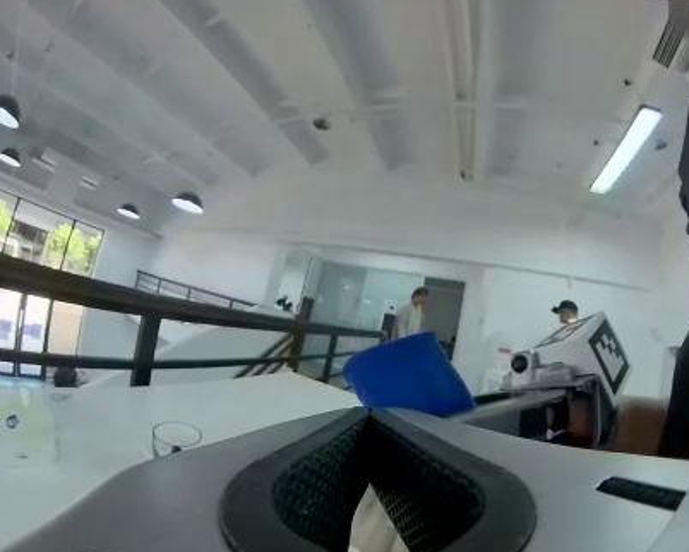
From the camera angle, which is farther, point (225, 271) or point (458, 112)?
point (225, 271)

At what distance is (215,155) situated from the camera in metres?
4.681

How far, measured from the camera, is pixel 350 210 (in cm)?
422.0

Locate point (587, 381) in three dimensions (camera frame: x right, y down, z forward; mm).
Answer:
(174, 76, 135)

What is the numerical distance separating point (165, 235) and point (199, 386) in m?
6.885

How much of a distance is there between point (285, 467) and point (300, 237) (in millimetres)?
4506

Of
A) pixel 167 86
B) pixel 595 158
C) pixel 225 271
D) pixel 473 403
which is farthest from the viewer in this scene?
pixel 225 271

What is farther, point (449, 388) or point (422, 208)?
point (422, 208)

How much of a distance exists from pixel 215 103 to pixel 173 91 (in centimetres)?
70.4

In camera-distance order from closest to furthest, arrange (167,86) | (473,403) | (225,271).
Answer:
(473,403), (167,86), (225,271)

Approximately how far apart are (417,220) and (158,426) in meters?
3.813

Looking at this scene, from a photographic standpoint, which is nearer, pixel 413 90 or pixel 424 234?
pixel 413 90

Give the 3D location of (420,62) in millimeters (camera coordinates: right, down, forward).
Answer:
(766, -2277, 2240)

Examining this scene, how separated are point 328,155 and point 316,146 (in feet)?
0.913

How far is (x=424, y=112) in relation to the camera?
2.893m

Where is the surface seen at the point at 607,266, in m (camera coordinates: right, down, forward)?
(3.688, -0.158, 2.640)

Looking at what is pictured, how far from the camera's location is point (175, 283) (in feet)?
17.790

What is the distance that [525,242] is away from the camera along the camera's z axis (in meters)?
3.147

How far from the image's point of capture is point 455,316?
4.823 meters

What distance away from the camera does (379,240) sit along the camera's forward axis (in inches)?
154.47

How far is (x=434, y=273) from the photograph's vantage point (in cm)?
496.6

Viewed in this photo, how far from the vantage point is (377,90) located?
280.9 cm

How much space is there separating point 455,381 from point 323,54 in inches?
136.28
